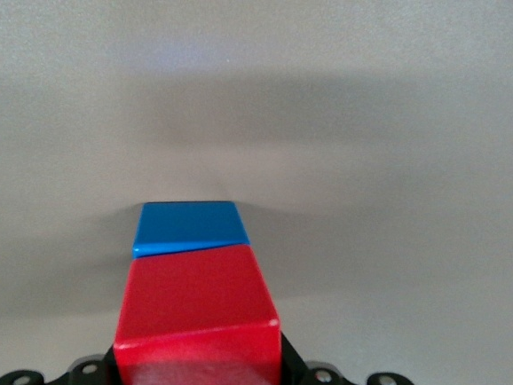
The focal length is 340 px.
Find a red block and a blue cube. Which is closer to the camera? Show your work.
Red block: pixel (198, 310), depth ≈ 11.9 cm
Blue cube: pixel (189, 227), depth ≈ 16.7 cm
Depths: 11.9 < 16.7
Closer: red block
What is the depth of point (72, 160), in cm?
16.9
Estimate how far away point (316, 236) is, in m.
0.205
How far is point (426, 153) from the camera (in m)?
0.193
